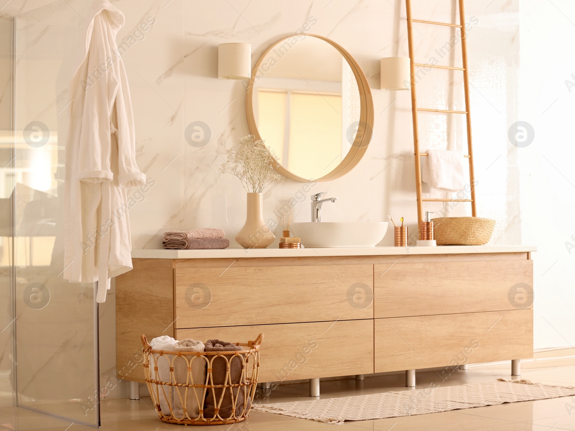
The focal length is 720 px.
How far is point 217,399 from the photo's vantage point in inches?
108

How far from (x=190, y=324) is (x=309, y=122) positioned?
55.5 inches

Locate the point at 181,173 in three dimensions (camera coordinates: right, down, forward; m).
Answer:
(-0.52, -0.20, 3.54)

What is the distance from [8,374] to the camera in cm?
250

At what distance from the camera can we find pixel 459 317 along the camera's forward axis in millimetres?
3637

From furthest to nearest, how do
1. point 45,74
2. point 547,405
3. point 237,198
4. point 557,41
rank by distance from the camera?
point 557,41 → point 237,198 → point 547,405 → point 45,74

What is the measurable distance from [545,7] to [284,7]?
1.99 metres

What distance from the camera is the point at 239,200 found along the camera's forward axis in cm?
367

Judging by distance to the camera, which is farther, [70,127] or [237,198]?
[237,198]

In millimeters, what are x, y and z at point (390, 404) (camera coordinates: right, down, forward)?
(441, 813, 3101)

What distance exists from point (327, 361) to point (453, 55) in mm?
2158

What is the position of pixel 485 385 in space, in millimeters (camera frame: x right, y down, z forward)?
(983, 841, 3580)

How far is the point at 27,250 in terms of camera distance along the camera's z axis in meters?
2.57

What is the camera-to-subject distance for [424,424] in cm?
272

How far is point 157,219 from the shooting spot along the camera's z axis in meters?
3.46

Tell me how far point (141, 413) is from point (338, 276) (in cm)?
105

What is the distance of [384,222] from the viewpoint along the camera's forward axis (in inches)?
143

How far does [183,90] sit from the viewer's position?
3.57m

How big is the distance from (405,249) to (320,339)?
0.63 m

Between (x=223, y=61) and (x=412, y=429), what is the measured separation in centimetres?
198

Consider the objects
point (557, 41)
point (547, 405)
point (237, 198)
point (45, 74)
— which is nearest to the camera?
point (45, 74)

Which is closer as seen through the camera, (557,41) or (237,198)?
(237,198)

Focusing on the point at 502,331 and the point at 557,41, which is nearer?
the point at 502,331
